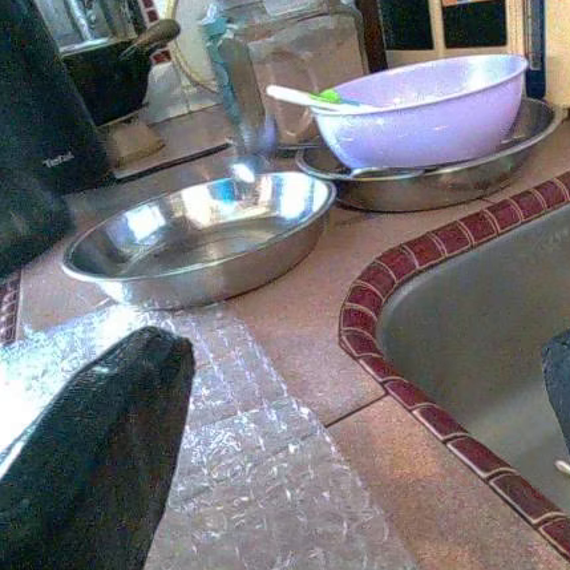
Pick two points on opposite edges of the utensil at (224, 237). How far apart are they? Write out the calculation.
Physical span: about 13.6 cm
Opposite edges: (86, 281), (332, 203)
Apparent span = sqrt((332 - 86)^2 + (281 - 203)^2) = 258 px
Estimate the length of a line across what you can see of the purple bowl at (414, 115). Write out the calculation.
Physical span: about 12.4 cm
Opposite edges: (321, 131), (520, 99)
Apparent span = sqrt((520 - 321)^2 + (131 - 99)^2) = 202 px
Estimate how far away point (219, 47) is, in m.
0.506
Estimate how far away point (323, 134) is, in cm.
35.4
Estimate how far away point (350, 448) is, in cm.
17.4
